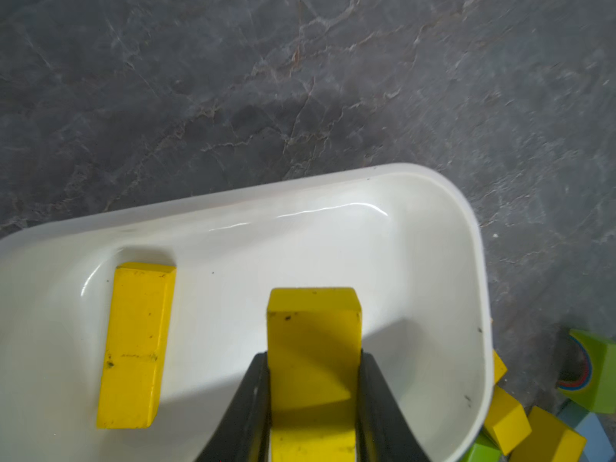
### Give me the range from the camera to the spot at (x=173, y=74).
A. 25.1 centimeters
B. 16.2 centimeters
B.

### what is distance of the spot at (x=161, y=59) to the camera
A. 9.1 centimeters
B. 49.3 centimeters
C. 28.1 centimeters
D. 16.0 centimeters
D.

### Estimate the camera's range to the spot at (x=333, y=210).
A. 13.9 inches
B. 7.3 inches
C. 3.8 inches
B.

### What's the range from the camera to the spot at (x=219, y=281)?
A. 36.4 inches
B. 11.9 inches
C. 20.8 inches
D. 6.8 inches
D.

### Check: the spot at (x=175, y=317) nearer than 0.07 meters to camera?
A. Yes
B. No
B.

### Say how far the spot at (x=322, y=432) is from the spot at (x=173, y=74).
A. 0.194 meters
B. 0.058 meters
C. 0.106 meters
A.

